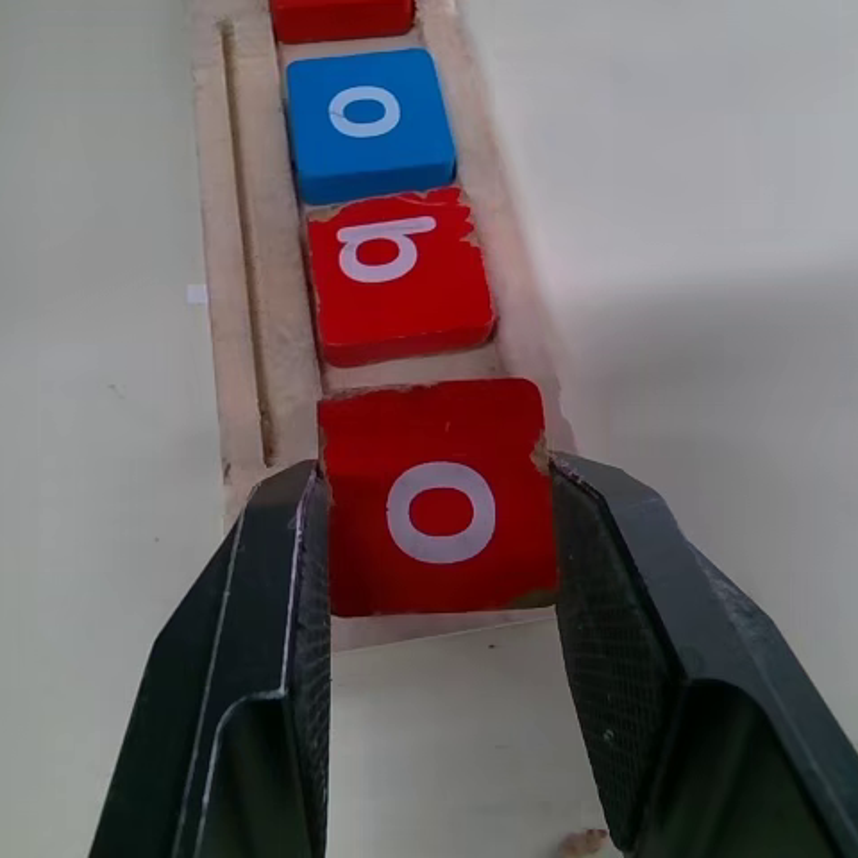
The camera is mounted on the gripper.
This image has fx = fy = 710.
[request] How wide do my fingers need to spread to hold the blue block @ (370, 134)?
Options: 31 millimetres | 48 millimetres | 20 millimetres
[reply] 31 millimetres
